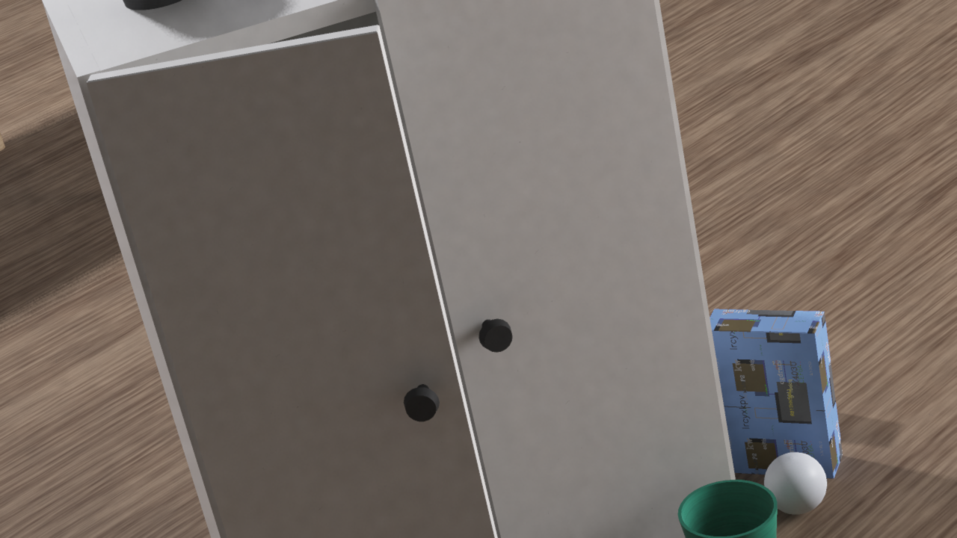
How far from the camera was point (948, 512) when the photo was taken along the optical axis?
5.708 ft

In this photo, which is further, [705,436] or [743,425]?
[743,425]

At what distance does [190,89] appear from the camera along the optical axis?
1.40 m

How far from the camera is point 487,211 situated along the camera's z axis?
1.55m

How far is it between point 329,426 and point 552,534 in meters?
0.26

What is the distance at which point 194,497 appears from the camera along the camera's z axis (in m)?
2.01

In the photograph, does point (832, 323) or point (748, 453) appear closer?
point (748, 453)

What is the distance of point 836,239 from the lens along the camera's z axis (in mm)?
2227

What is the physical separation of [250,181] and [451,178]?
0.17m

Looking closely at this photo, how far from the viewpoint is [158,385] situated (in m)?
2.23

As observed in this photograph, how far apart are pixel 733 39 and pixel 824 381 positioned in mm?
1129

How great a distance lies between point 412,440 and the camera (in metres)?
1.54

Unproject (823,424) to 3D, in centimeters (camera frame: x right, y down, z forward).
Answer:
(31.9, 14.3, 179.0)

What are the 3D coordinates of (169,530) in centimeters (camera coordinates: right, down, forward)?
(-31.3, 26.4, 196.0)

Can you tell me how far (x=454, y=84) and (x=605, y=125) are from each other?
13.5 centimetres

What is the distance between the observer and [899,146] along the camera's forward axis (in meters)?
2.41

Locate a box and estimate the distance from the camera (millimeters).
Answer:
(776, 387), 1789 millimeters

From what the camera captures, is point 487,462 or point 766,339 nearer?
point 487,462
